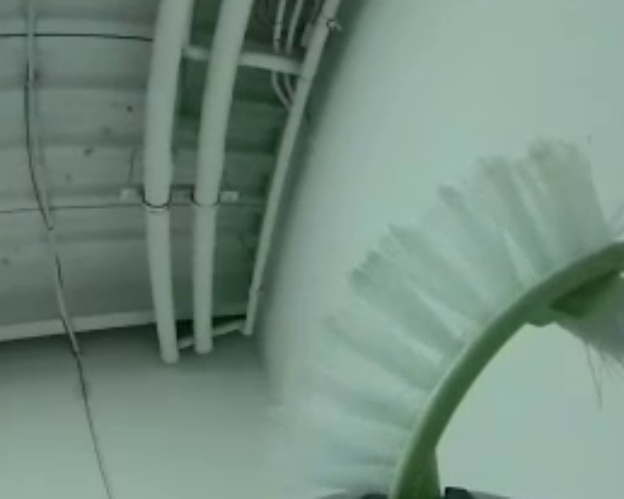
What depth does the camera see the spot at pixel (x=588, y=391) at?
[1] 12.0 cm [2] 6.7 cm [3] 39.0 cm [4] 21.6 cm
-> 3
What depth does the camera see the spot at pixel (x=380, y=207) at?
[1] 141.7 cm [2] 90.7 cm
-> 2
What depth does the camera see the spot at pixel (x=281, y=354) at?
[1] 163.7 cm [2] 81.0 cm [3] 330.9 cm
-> 1
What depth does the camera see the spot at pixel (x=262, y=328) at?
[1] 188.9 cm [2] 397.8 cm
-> 1
